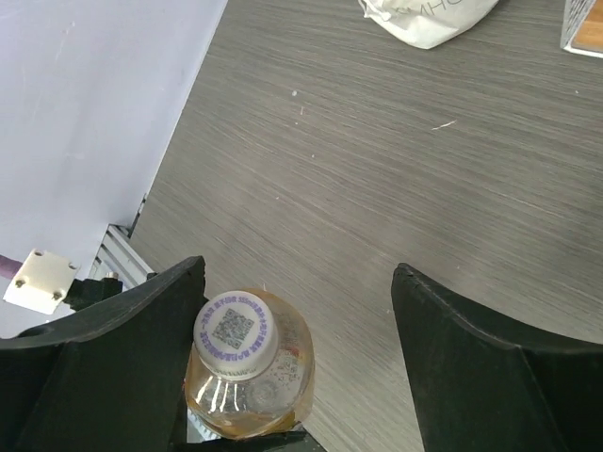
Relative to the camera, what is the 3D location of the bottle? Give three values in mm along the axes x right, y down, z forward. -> (-18, 51, 128)
